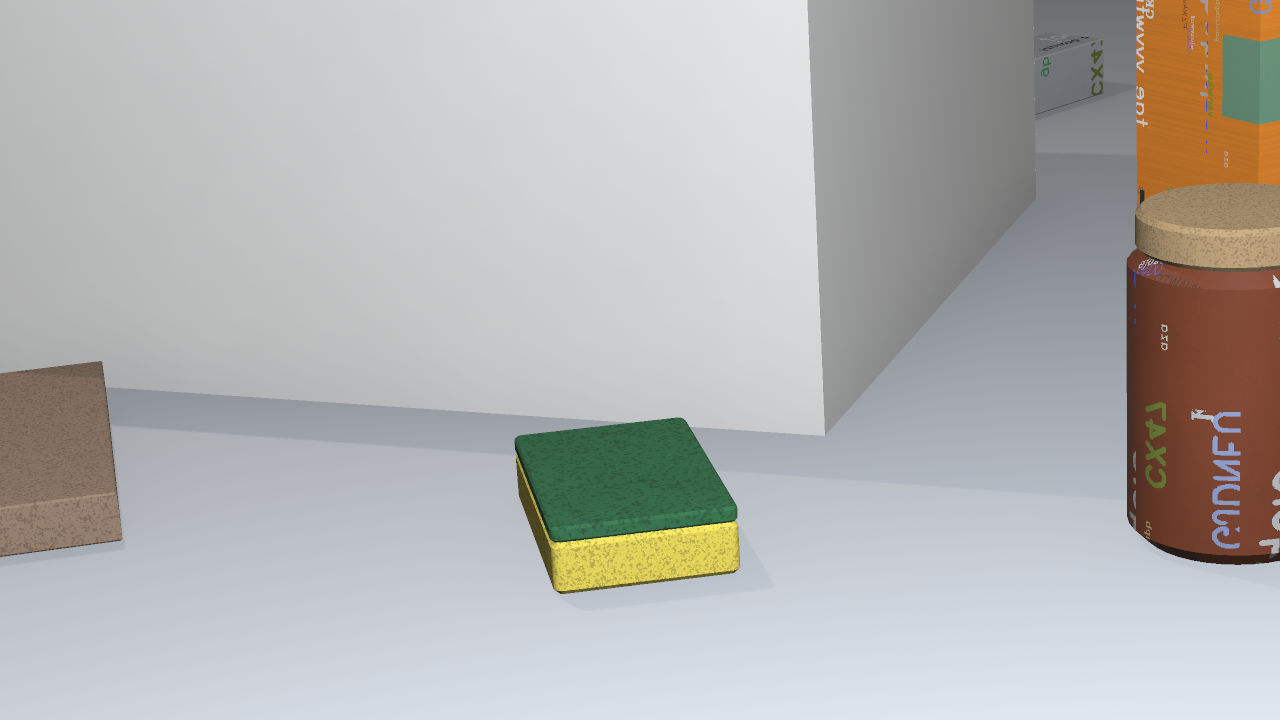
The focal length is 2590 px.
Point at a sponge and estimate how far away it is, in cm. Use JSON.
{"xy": [626, 505], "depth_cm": 94.3}
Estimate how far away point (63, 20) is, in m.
1.152
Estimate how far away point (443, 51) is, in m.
1.089
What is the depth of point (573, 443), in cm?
101.1
